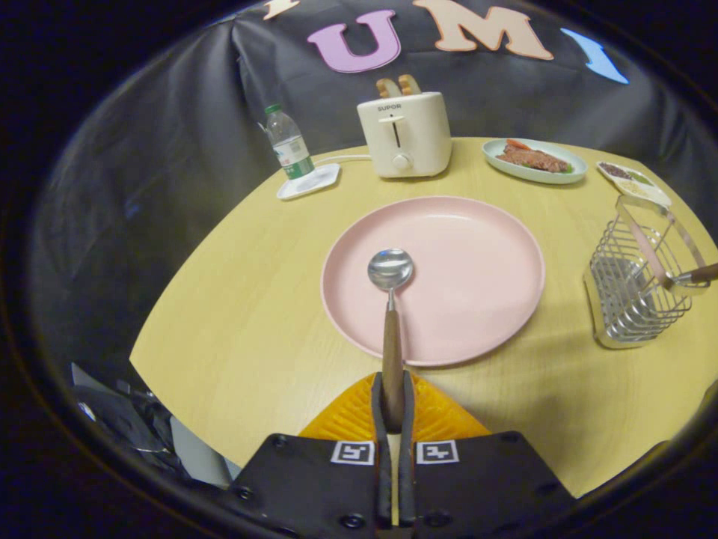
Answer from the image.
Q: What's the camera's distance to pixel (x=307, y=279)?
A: 28.1 centimeters
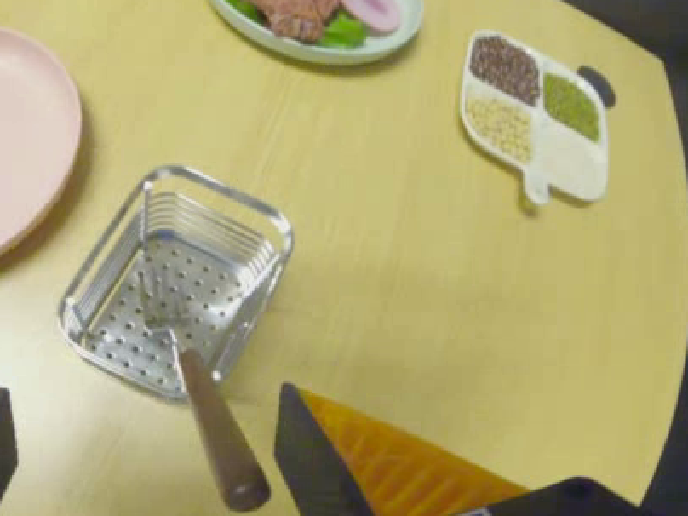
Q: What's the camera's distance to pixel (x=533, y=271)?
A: 42.2 centimeters
